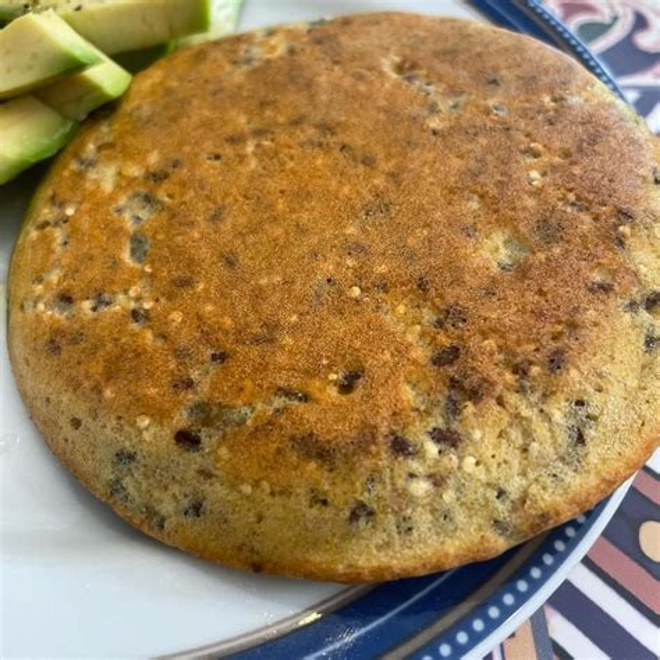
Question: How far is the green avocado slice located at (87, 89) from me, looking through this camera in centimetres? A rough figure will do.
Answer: Around 34 cm.

